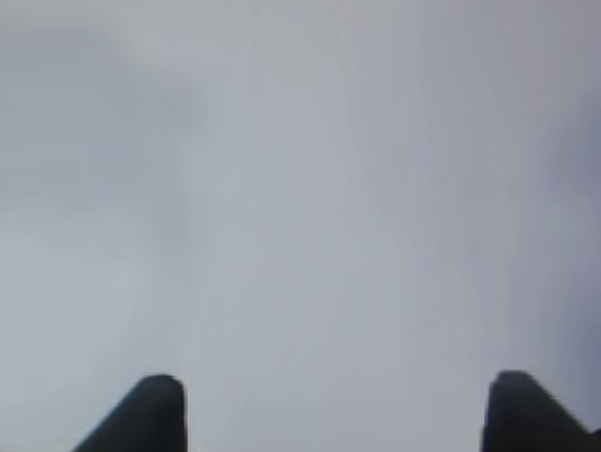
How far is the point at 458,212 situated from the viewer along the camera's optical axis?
0.349 metres

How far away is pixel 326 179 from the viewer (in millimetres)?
346

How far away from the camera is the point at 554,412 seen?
105mm

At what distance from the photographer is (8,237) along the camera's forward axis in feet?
1.115

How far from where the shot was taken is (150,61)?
34.3 centimetres

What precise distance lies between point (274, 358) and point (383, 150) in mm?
91

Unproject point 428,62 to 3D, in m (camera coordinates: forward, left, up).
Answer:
(0.348, -0.050, 0.064)

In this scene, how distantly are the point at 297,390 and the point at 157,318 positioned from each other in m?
0.060

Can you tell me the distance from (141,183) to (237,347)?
0.238 ft

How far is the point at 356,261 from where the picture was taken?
1.138 ft

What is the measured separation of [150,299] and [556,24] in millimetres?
191

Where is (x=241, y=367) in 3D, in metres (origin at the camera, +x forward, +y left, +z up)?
(0.344, 0.023, -0.054)

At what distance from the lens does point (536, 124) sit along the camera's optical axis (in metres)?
0.351

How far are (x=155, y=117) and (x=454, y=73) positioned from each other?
117 millimetres

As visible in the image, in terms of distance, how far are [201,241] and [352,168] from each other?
6.5 cm

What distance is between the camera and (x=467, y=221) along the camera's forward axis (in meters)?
0.349

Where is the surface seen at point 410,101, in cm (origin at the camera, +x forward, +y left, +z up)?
(34.8, -4.3, 4.9)

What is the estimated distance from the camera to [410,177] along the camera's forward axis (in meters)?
0.348
